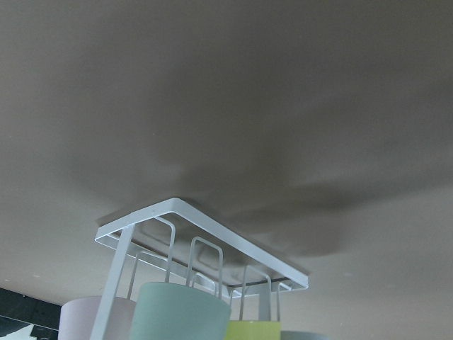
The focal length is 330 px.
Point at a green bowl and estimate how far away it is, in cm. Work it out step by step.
Pixel: (172, 312)
Endpoints: (135, 311), (230, 311)
Apparent size = 230 − 135 = 95 px
Actual size ≈ 7.1 cm
Distance from the camera = focal length × actual size ÷ apparent size = 330 × 7.1 ÷ 95 = 24.7 cm
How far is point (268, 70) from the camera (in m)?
0.172
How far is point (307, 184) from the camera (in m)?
0.251
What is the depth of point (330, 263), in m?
0.372
